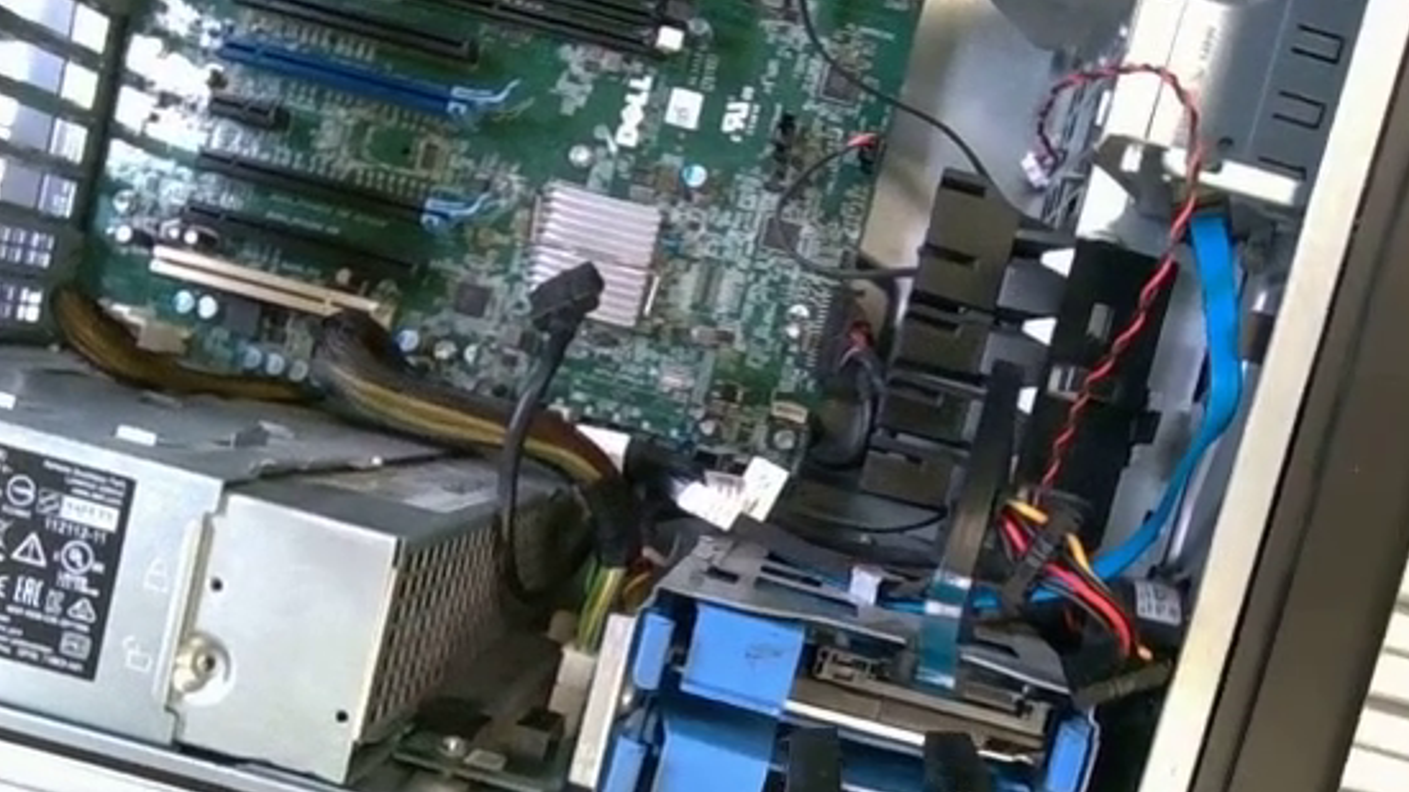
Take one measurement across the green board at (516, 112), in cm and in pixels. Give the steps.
Physical span ≈ 25.7 cm
Endpoints: (133, 47), (802, 162)
Span in the image = √((802 − 133)² + (162 − 47)²) = 679 px
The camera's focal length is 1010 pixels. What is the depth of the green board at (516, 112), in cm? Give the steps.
Distance from the camera = focal length × physical span ÷ span in the image = 1010 × 25.7 ÷ 679 = 38.2 cm
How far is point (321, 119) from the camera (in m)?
0.38
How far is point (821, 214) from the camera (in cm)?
37.5
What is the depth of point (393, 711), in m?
0.26
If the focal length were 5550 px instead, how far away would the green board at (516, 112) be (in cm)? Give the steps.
Distance from the camera = focal length × physical span ÷ span in the image = 5550 × 25.7 ÷ 679 = 210.1 cm
